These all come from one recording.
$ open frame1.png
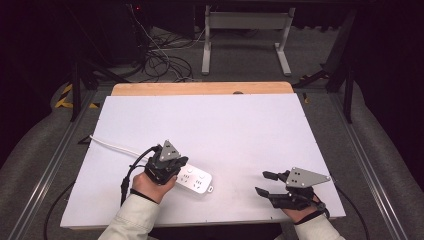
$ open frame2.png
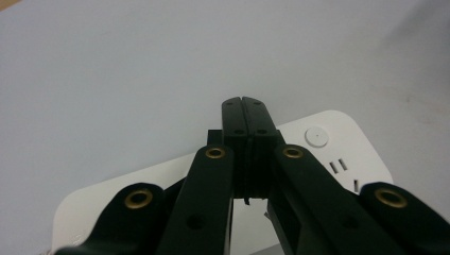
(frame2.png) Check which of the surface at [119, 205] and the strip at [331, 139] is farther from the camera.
The strip at [331, 139].

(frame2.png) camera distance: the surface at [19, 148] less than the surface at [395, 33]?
Yes.

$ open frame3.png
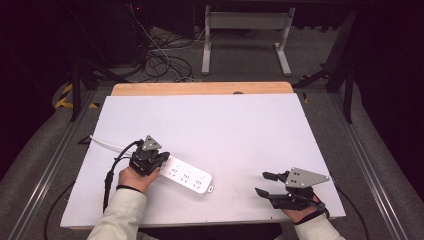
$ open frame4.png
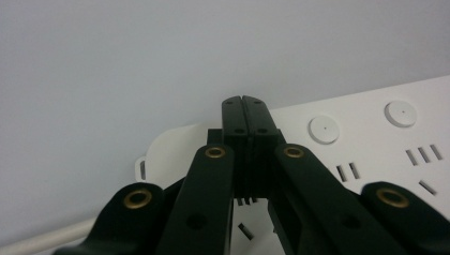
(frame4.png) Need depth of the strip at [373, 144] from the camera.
111 mm.

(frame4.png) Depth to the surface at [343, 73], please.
165 mm.

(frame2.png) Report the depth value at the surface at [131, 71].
228 mm.

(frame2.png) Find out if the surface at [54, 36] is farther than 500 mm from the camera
No.

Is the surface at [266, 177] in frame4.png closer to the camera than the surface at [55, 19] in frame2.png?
Yes.

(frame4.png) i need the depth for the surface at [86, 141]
143 mm.

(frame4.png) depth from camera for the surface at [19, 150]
140 mm.

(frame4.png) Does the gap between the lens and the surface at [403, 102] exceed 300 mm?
No.

